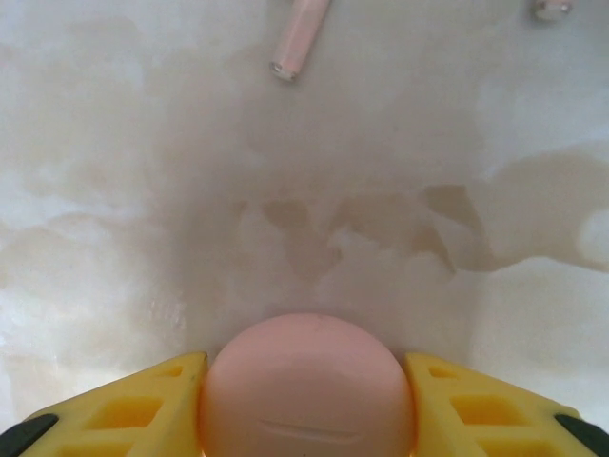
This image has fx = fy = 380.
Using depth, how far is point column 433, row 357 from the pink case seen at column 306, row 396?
3.1 centimetres
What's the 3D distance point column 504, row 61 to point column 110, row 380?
12.3 centimetres
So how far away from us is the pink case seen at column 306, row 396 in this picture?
7.5 centimetres
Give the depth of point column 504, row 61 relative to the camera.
7.5 centimetres
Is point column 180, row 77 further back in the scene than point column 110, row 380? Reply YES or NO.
NO
